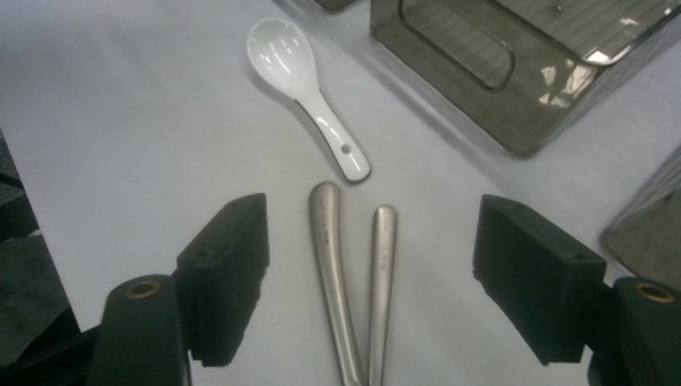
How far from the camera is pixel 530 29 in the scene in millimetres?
155

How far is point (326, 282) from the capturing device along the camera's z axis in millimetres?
182

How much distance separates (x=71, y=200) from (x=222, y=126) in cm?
10.0

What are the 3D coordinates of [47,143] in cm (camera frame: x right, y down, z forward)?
(-19.3, -3.2, 22.9)

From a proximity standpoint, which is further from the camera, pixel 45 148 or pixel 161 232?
pixel 45 148

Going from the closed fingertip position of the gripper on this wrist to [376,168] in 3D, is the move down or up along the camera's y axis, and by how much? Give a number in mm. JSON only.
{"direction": "up", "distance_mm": 22}

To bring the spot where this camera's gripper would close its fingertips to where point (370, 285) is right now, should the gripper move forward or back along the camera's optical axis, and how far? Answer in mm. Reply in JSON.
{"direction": "forward", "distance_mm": 70}

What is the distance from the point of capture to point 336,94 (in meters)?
0.240

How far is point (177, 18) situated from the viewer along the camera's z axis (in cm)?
28.0

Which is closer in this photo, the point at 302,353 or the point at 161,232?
the point at 302,353

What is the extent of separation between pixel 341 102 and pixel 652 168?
195 millimetres

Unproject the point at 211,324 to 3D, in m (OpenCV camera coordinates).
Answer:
(-0.025, 0.025, 0.067)

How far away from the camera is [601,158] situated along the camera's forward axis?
0.694ft

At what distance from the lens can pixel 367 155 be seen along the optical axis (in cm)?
21.8

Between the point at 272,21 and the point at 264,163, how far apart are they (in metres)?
0.105

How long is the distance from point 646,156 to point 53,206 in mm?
360

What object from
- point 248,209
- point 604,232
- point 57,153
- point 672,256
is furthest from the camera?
point 57,153

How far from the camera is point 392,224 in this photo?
0.641 feet

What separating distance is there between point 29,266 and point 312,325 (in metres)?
0.228

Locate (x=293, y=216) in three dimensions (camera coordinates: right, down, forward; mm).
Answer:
(-27, 13, 201)

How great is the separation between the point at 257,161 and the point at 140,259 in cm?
8.6

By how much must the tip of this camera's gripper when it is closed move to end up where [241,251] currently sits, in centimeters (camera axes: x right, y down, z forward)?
(-3.1, 0.7, -3.4)

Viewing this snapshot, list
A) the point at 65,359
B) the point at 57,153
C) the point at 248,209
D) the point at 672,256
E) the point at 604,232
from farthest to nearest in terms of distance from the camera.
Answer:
the point at 57,153 → the point at 604,232 → the point at 672,256 → the point at 248,209 → the point at 65,359

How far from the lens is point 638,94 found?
232mm

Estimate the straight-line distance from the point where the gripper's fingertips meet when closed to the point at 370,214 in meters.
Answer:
0.089

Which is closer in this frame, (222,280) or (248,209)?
(222,280)

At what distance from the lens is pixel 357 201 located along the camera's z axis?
8.03 inches
